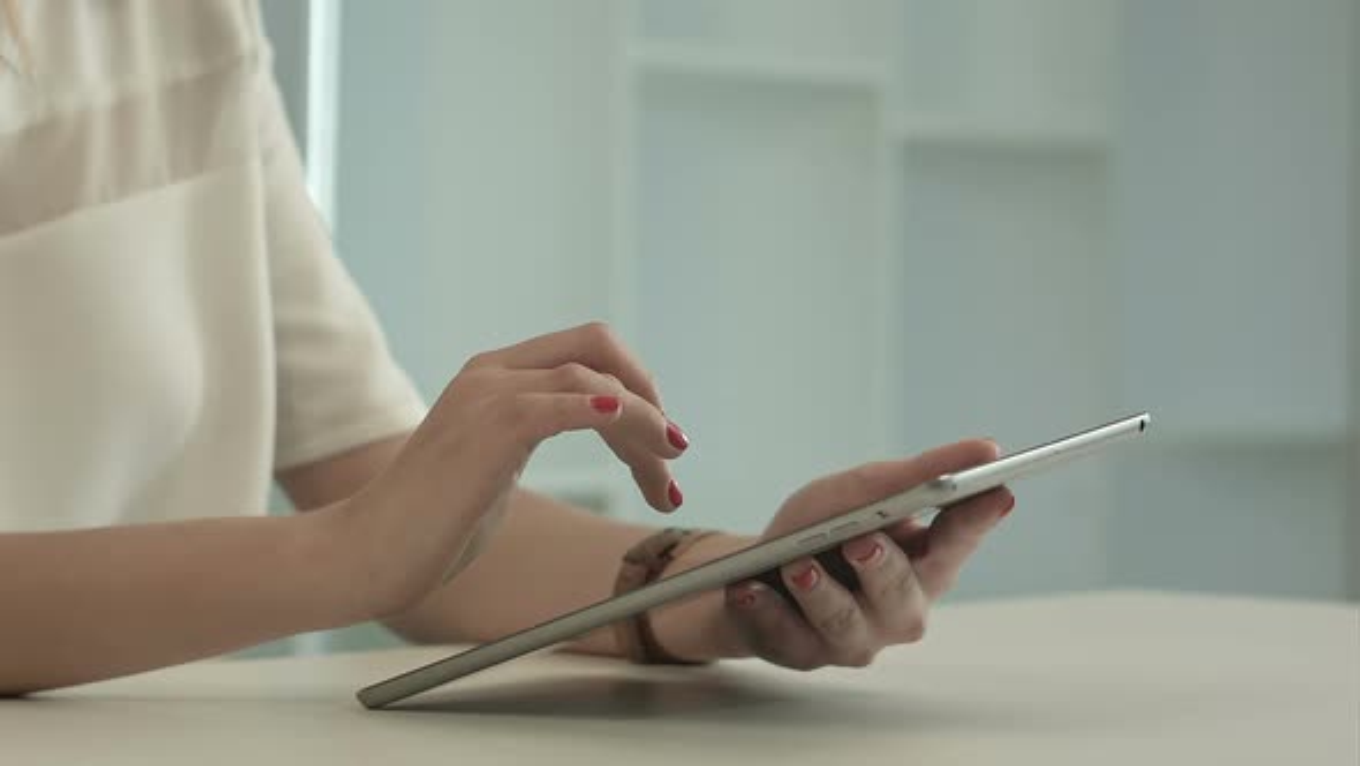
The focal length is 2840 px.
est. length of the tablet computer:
9.3in
